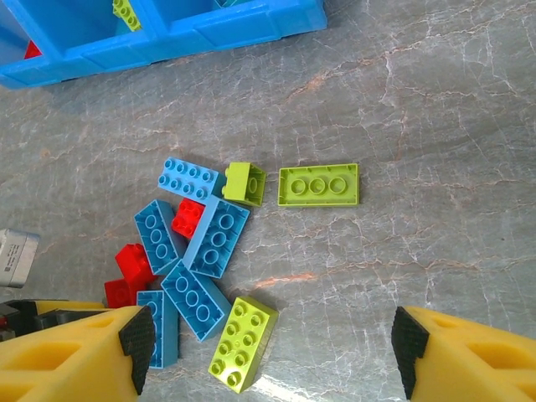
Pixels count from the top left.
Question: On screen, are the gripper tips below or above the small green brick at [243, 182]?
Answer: The gripper tips appear below the small green brick at [243, 182] in the image.

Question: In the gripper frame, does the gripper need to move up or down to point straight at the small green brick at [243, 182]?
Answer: In the gripper's frame, pointing straight at the small green brick at [243, 182] requires the gripper to move down.

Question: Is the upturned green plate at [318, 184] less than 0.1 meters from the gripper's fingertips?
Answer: nope

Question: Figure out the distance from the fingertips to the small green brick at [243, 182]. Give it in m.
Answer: Distance is 0.178 meters.

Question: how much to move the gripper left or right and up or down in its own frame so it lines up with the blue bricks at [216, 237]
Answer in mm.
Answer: The in-plane displacement from the gripper axis to the blue bricks at [216, 237] amounts to 46 millimeters left and 77 millimeters down.

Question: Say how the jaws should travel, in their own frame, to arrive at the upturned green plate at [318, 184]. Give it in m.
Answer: Move 0.037 meters right, 0.032 meters down and 0.171 meters forward.

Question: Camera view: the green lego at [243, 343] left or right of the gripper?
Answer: The green lego at [243, 343]? left.

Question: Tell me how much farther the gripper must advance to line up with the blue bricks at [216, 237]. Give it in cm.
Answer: 16.3 centimeters from the fingertips.

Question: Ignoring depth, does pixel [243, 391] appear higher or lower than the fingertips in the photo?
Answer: Pixel [243, 391] is lower in the photo.

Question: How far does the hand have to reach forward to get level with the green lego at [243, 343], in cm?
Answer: About 10.5 centimeters along the axis.

